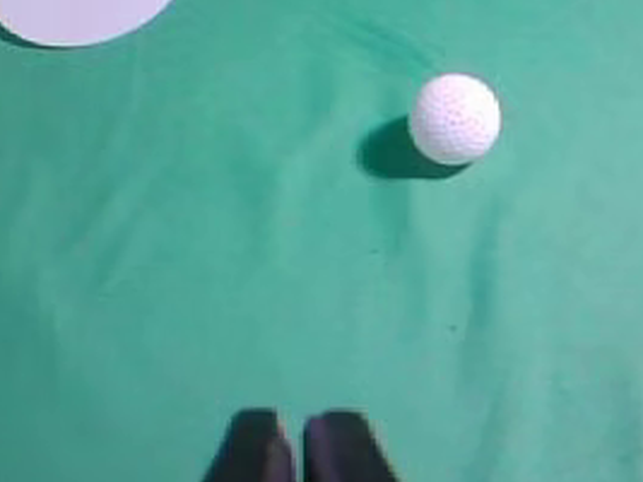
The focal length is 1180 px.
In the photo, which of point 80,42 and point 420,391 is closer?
point 420,391

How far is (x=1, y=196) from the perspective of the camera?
58.2 cm

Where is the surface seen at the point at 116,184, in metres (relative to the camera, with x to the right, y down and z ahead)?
(-0.100, -0.028, 0.572)

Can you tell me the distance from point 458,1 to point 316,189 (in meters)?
0.137

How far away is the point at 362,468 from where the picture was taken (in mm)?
103

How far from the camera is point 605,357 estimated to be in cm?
46.5

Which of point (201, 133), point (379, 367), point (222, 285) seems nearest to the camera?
point (379, 367)

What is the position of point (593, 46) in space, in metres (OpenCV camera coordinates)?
(0.130, -0.093, 0.564)

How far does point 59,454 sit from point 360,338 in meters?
0.130

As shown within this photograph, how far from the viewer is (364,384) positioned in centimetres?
47.8

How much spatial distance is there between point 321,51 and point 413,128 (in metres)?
0.098

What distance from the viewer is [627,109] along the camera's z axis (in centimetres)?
53.6

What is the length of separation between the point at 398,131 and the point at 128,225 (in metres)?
0.134

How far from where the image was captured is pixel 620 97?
1.778 ft

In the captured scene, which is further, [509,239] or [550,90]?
[550,90]

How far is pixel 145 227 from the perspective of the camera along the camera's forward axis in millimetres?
551

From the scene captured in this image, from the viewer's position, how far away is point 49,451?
19.16 inches

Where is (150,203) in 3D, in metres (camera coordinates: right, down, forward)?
(-0.081, -0.018, 0.560)

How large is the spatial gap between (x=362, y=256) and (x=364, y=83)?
0.348 ft

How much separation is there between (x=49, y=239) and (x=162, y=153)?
6.9 centimetres

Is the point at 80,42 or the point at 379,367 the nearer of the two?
the point at 379,367

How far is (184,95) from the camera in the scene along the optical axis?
60.2 centimetres

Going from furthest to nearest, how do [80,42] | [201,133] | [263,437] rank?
[80,42]
[201,133]
[263,437]
